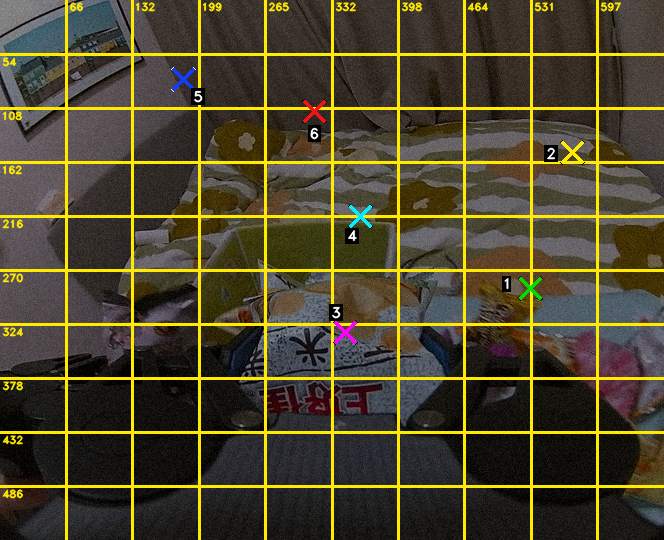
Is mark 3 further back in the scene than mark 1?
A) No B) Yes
A
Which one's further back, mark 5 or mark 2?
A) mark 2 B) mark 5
B
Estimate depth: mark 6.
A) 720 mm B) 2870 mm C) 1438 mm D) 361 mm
C
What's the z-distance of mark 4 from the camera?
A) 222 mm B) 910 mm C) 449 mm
B
